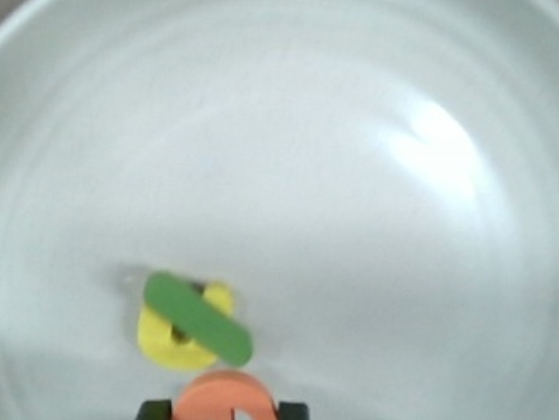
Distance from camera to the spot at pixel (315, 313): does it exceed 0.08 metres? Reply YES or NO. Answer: YES
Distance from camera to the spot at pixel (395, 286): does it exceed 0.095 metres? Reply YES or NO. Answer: YES
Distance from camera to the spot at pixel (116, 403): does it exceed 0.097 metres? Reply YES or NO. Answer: YES
